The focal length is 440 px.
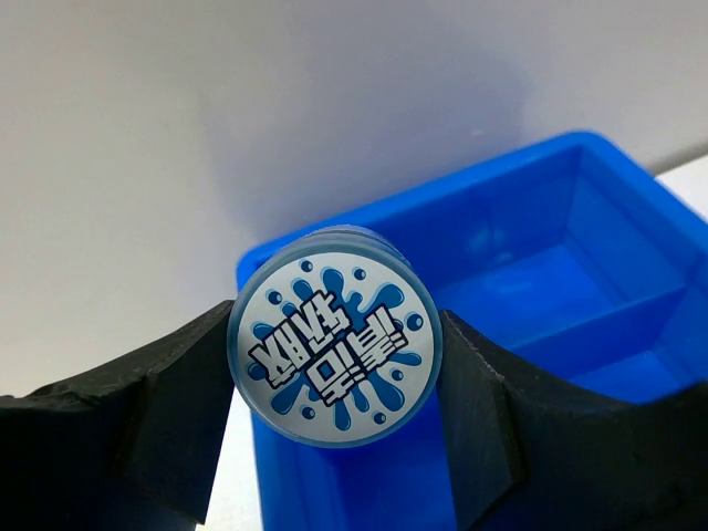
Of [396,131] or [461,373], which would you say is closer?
[461,373]

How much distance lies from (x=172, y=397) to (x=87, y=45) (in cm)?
13.6

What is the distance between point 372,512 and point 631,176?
7.66 inches

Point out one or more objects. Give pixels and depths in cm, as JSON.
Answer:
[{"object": "round blue-and-white patterned roll", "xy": [334, 334], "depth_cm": 11.6}, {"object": "blue tray", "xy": [575, 277], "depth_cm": 25.1}]

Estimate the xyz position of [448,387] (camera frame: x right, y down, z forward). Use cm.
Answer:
(2.4, 3.1, 11.2)

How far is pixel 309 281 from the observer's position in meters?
0.114

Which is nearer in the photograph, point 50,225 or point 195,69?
point 195,69

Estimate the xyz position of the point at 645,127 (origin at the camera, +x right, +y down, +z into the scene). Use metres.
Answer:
(0.187, -0.091, 0.276)

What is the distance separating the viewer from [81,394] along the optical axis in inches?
2.82

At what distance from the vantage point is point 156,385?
0.082 meters

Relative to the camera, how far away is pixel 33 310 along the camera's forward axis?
22.8cm

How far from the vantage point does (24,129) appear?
16.6 centimetres

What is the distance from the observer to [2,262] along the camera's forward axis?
203 mm

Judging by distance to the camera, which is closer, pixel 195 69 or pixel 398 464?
pixel 195 69

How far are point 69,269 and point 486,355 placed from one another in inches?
8.31

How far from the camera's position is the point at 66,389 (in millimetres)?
75

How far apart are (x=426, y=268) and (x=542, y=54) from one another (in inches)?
4.88

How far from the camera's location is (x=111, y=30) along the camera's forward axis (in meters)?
0.152
